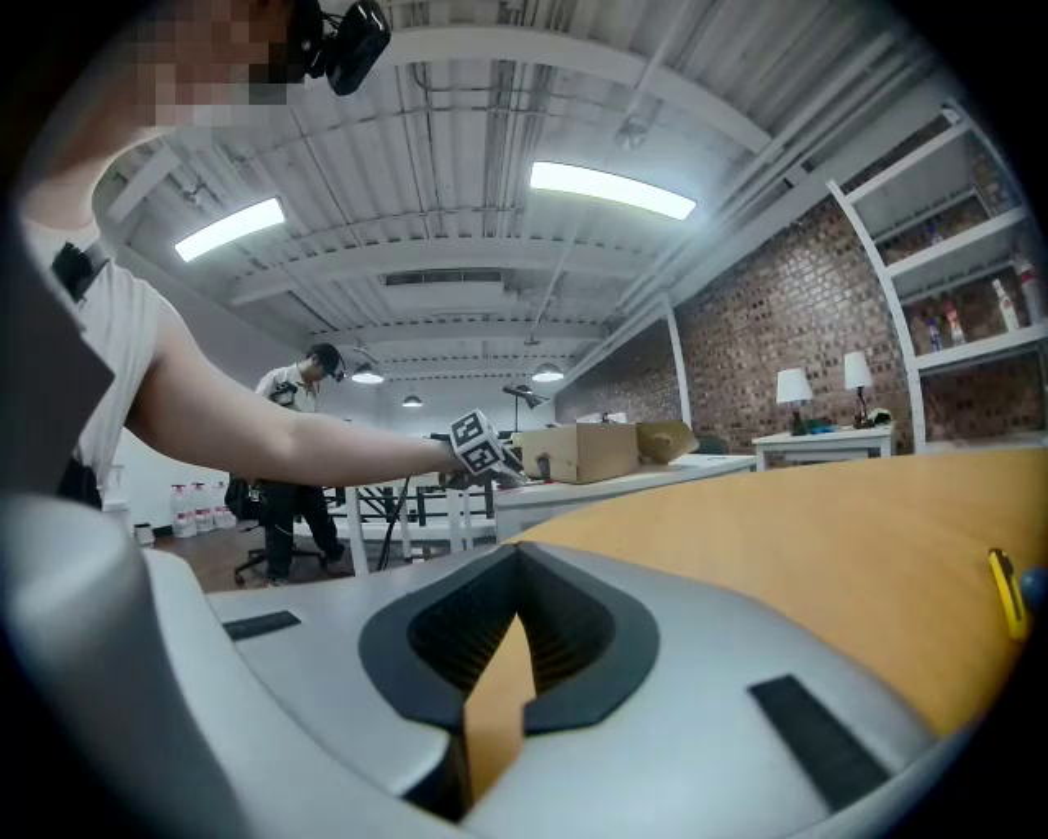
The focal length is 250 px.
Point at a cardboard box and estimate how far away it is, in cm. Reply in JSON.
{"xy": [583, 453], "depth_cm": 52.8}
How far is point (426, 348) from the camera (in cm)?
430.2
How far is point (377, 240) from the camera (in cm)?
191.1
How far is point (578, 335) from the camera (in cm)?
397.6
